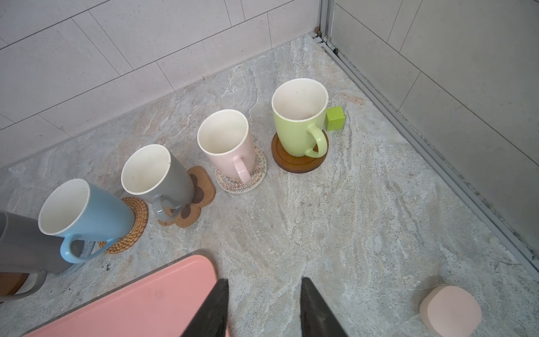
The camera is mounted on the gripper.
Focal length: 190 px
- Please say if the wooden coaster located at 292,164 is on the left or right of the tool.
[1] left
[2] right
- 2
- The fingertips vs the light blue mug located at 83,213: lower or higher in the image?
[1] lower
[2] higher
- 1
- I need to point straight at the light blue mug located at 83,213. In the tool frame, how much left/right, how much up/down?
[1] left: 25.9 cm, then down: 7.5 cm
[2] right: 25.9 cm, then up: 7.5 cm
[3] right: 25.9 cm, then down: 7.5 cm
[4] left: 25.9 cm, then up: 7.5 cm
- 1
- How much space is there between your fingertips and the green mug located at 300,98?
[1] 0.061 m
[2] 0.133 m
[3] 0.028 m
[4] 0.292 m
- 4
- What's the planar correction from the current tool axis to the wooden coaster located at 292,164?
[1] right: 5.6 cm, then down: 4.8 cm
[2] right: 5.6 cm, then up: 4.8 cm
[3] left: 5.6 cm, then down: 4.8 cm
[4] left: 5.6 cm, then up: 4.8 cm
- 1
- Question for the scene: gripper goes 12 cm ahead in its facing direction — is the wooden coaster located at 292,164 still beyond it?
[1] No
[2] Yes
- 2
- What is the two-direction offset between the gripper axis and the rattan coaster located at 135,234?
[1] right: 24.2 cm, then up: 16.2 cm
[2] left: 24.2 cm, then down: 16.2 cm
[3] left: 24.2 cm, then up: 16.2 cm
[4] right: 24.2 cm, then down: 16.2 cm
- 2
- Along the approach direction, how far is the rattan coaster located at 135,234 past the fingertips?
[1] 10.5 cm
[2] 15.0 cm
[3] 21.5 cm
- 3
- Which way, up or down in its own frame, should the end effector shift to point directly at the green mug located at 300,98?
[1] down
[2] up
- 2
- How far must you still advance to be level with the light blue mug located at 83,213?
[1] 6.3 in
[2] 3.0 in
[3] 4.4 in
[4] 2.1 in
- 1
